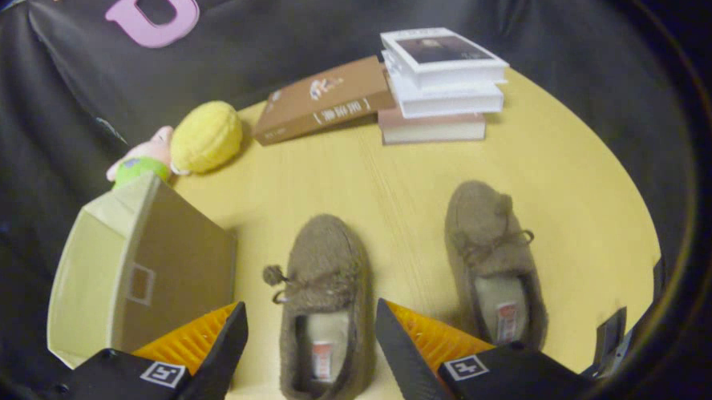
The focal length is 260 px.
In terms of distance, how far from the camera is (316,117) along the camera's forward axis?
1.437ft

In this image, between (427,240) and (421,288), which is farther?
(427,240)

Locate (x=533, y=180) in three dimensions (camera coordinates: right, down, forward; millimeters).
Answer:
(264, -33, 322)

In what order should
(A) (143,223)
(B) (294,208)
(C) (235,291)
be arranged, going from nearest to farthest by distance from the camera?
(A) (143,223), (C) (235,291), (B) (294,208)

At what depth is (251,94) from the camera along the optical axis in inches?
30.32

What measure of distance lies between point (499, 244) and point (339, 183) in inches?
9.81

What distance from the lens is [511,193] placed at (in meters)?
0.32

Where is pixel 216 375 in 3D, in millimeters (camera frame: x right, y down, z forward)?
(-51, 80, 70)

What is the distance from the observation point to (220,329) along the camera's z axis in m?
0.10

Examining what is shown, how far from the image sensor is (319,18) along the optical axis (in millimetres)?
601

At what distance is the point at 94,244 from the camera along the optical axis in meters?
0.24

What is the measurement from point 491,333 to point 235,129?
53.7cm

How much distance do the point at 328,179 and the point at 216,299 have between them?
0.25 metres

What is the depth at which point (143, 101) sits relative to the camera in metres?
0.65

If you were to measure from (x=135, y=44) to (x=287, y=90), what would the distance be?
63.1cm

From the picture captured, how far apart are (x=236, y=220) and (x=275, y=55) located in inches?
25.16

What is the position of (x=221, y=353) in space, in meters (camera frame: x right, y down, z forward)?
(-0.054, 0.076, 0.082)

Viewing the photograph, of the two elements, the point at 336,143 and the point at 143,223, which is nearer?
the point at 143,223

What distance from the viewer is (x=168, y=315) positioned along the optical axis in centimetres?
18.1

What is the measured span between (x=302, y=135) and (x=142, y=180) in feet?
1.05

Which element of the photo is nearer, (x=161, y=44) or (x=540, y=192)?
(x=540, y=192)

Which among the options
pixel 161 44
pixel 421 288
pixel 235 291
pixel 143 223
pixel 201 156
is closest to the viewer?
pixel 143 223

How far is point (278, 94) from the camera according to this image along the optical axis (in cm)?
55.8
